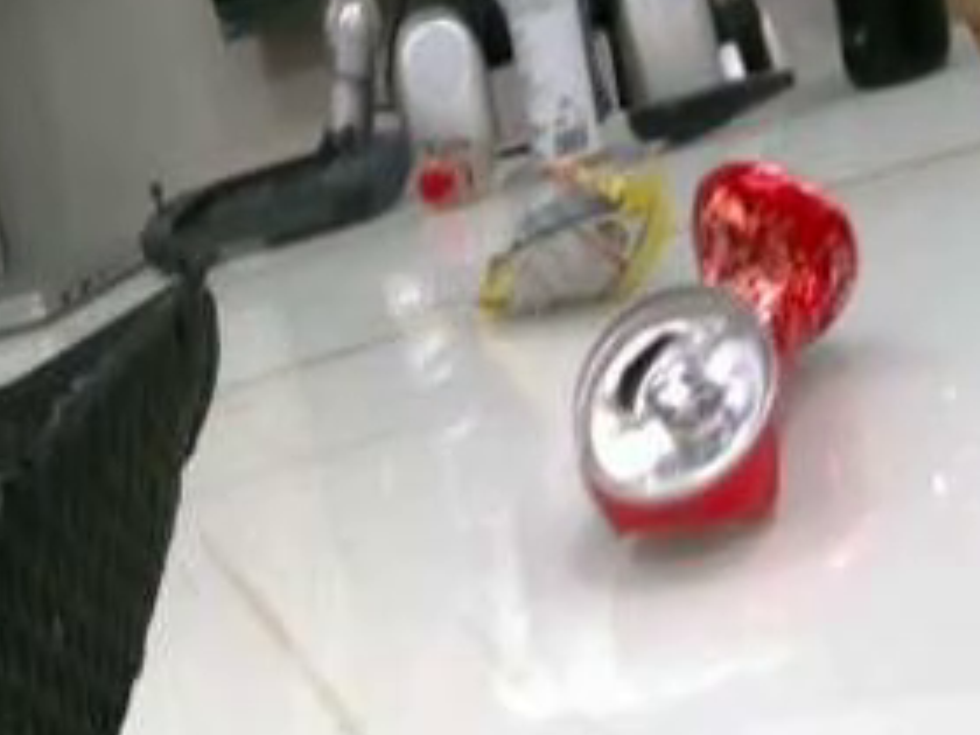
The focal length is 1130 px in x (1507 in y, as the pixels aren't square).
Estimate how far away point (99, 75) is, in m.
2.90
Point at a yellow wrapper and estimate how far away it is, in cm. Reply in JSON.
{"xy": [565, 239], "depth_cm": 47.8}
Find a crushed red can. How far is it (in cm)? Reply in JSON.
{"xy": [698, 379], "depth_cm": 29.0}
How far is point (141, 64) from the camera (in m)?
2.87
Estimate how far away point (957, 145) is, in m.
0.56
